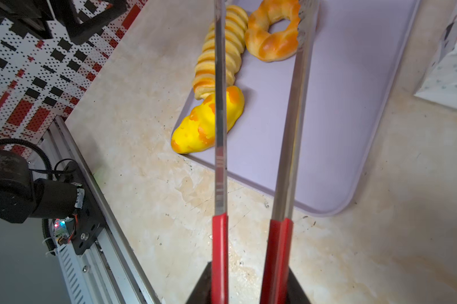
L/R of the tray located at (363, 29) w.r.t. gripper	right
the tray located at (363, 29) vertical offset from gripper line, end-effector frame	up: 4.9in
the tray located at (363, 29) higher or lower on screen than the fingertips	higher
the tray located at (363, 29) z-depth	9.2in
